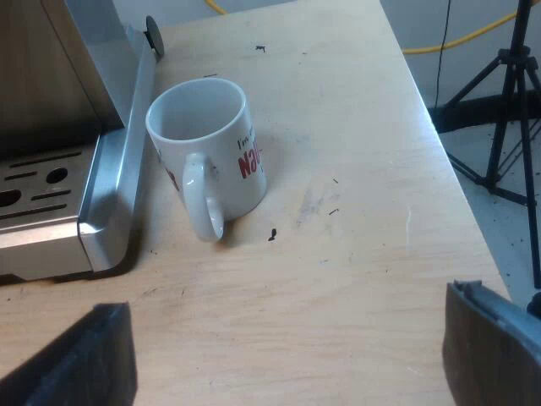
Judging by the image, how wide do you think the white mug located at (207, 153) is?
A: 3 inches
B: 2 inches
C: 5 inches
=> A
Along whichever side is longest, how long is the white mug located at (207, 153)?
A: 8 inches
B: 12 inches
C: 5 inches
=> C
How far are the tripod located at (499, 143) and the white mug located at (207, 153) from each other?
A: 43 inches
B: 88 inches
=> A
